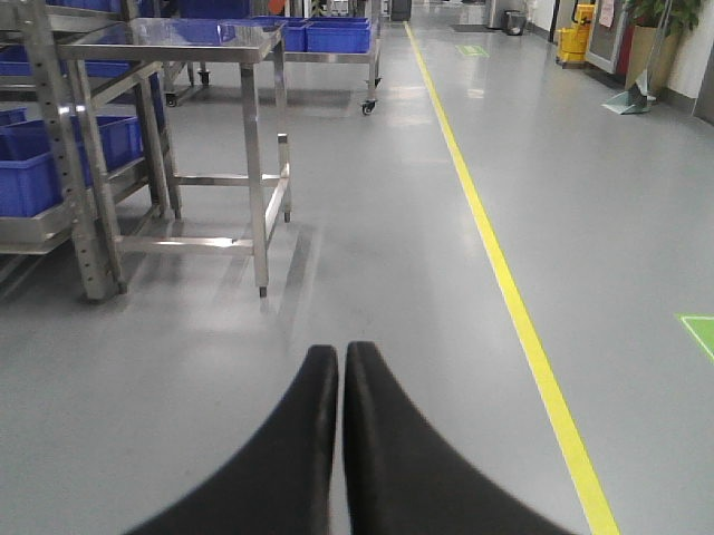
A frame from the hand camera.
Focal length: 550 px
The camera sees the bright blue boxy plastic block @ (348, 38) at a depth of 3.6 m.
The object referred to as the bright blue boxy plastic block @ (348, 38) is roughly 0.4 m long.
